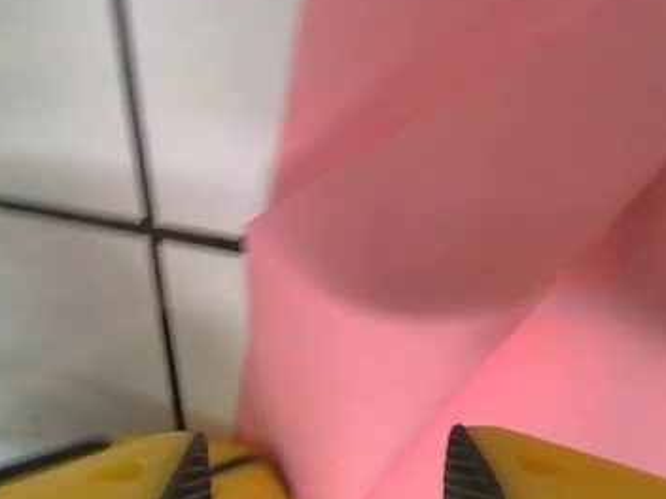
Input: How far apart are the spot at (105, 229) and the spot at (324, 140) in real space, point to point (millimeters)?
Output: 68 mm
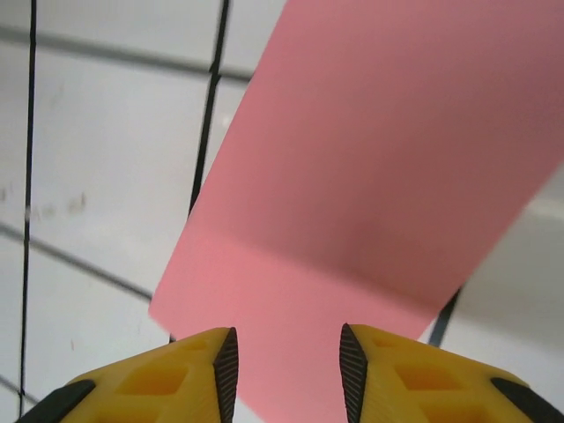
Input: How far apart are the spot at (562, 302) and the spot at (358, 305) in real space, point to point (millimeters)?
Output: 60 mm
